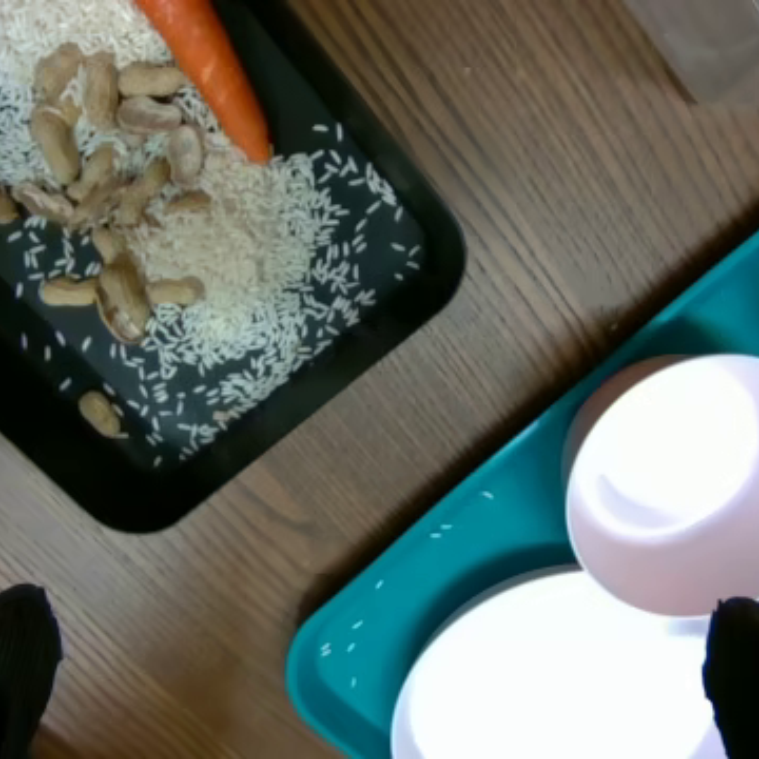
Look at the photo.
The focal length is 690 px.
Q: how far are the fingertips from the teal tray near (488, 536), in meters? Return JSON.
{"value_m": 0.250}
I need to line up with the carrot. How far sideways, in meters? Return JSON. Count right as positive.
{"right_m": -0.062}
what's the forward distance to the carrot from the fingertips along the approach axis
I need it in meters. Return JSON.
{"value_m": 0.203}
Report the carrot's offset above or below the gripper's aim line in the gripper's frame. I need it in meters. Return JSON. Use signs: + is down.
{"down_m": -0.074}
